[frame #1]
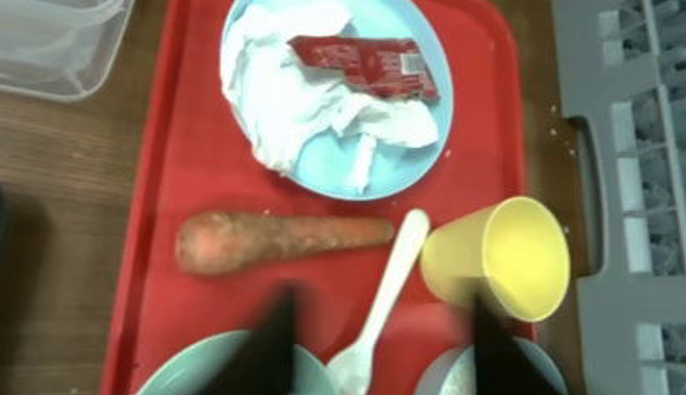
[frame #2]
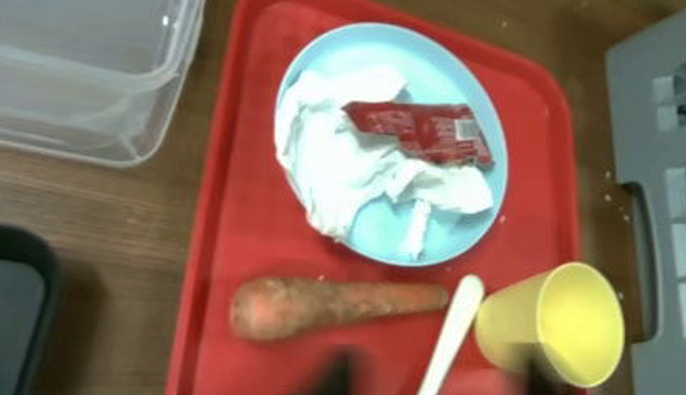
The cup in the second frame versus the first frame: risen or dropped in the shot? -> Dropped.
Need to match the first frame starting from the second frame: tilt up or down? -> Down.
